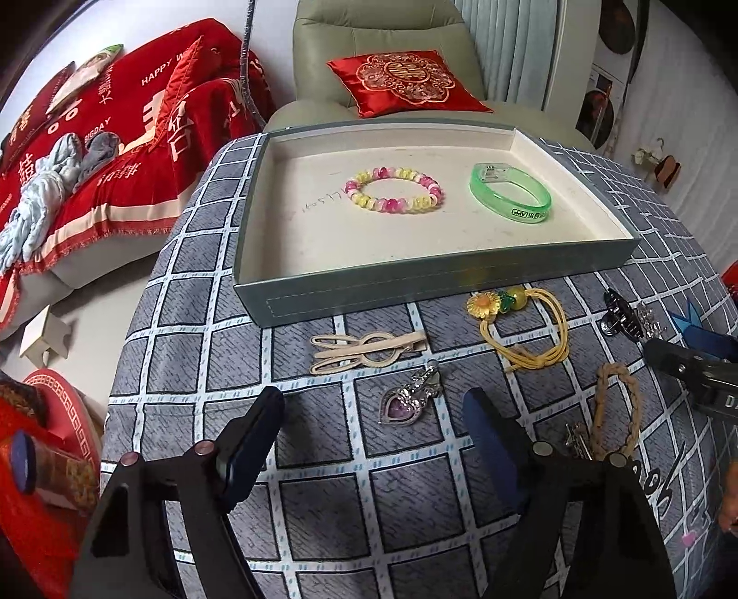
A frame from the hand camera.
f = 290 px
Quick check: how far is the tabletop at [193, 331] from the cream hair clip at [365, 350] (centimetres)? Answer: 10.2 centimeters.
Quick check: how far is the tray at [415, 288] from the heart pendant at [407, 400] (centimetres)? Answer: 5.6 centimeters.
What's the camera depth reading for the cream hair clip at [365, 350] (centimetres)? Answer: 13.3 centimeters.
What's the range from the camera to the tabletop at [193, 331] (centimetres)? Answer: 14.3 centimeters.
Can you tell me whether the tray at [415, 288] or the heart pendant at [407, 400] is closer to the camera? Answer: The heart pendant.
